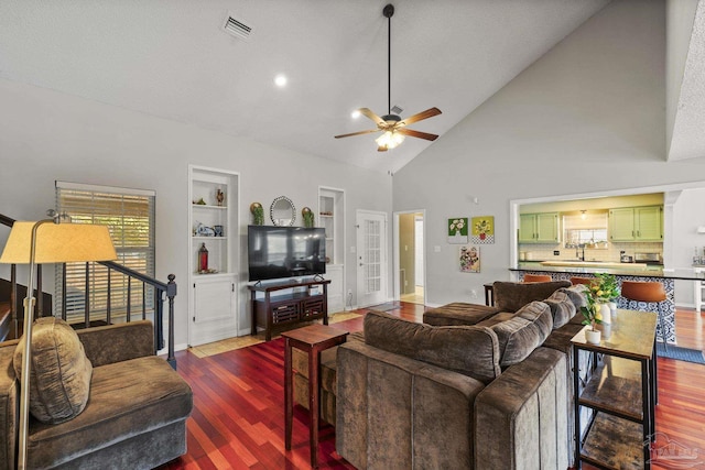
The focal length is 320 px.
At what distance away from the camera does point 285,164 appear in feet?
17.0

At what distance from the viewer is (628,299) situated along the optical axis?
13.4 ft

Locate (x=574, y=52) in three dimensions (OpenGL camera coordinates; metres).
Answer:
(3.42, 2.82, -4.86)

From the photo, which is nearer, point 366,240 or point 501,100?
point 501,100

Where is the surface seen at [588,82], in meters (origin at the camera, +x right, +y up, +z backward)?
(3.56, 2.31, -4.75)

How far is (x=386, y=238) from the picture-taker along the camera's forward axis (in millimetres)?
7066

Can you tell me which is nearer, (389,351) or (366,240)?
(389,351)

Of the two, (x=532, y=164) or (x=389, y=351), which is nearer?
(x=389, y=351)

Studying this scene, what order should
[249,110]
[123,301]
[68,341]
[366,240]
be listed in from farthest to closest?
1. [366,240]
2. [249,110]
3. [123,301]
4. [68,341]

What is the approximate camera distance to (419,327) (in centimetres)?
173

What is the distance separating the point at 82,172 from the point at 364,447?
12.6 ft

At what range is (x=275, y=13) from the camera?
312 cm

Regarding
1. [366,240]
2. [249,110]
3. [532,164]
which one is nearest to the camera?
[249,110]

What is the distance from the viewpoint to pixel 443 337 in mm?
1583

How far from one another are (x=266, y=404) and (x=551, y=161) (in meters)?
5.35

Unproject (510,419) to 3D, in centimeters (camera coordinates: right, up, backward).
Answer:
(59, -69, -118)

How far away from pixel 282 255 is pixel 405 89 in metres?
3.14

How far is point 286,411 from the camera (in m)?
2.06

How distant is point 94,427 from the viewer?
5.43 feet

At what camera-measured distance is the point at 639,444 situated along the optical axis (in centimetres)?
203

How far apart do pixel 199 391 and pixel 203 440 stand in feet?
2.68

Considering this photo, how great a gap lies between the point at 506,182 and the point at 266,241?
4232mm

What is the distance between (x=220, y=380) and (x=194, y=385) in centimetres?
24
